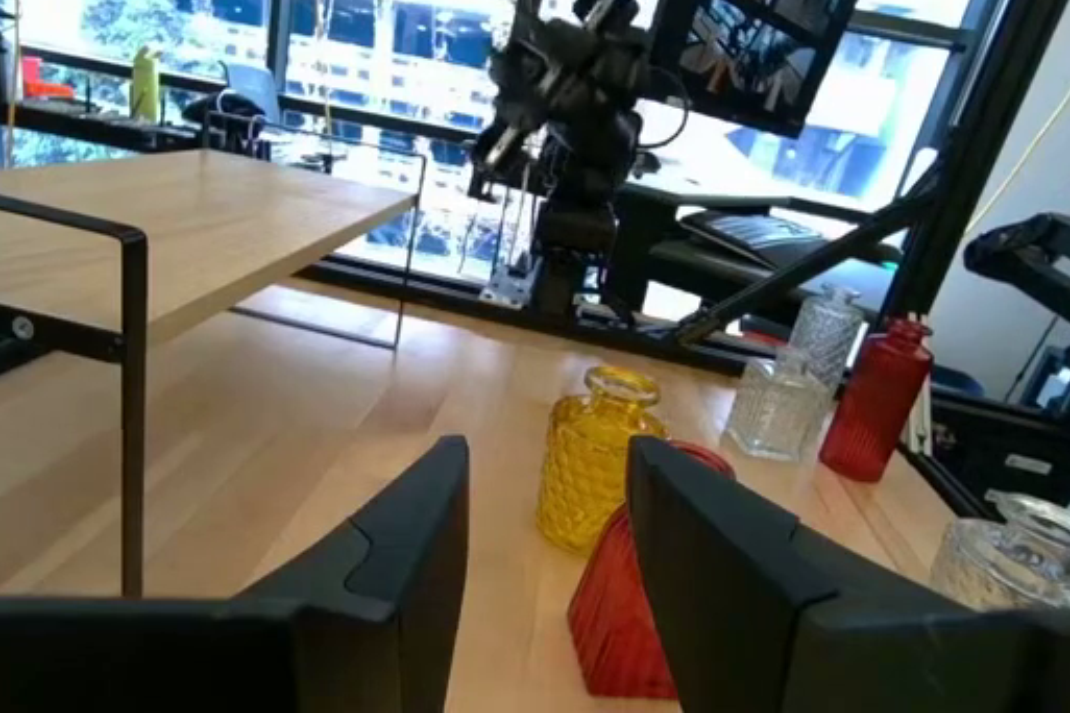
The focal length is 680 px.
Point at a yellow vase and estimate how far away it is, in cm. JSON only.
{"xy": [599, 418], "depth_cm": 37.0}
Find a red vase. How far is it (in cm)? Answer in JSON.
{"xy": [891, 370], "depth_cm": 55.0}
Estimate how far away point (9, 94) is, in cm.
203.3
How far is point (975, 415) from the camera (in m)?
0.740
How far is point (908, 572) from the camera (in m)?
0.440
